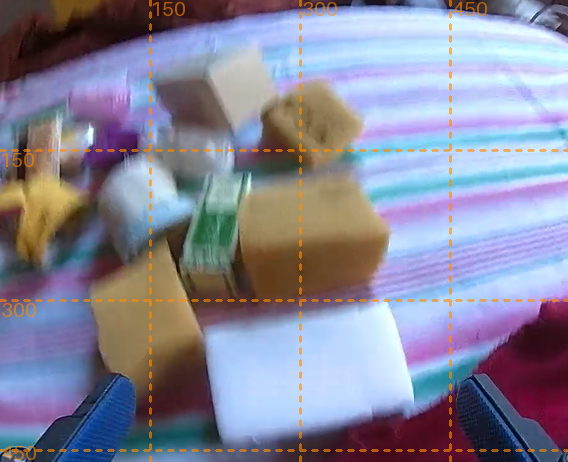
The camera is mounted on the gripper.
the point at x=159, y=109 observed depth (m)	0.36
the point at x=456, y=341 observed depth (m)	0.21
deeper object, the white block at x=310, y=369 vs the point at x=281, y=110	point at x=281, y=110
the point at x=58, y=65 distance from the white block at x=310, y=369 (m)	0.59
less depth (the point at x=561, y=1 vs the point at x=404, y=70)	point at x=404, y=70
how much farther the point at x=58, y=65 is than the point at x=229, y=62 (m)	0.24
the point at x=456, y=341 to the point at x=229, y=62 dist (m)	0.24
